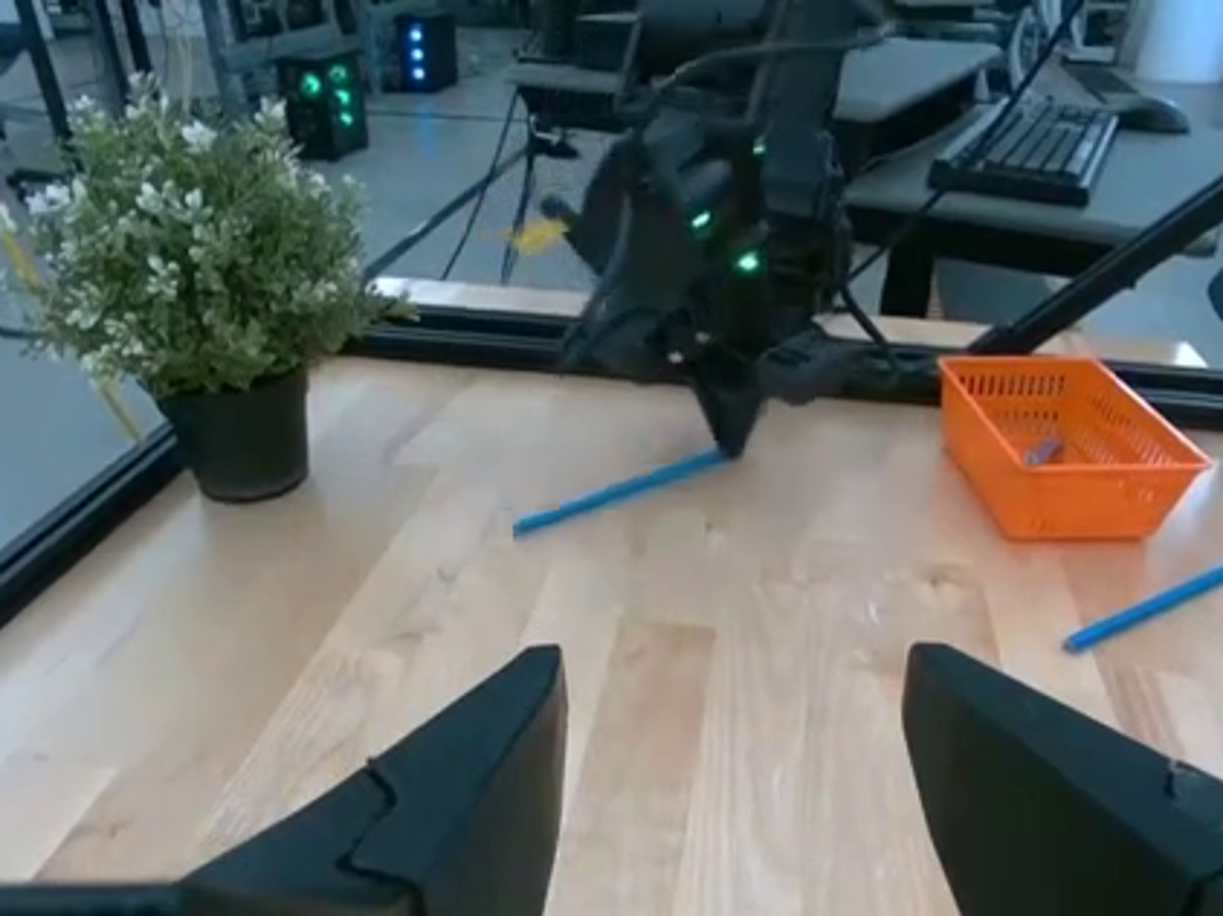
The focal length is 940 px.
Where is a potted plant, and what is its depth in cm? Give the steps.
Position in the image: (198, 294)
Opposite edges: (140, 385), (283, 113)
Apparent span = sqrt((283 - 140)**2 + (385 - 113)**2) = 307 px
Real span ~ 15.6 cm
Distance = focal length * real span / apparent span = 940 * 15.6 / 307 = 47.8 cm
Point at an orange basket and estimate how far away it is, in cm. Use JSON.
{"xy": [1062, 476], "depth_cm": 51.2}
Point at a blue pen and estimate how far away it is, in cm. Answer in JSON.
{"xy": [1215, 578], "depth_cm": 51.5}
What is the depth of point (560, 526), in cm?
54.9
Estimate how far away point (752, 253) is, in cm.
50.0
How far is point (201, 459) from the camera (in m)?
0.538
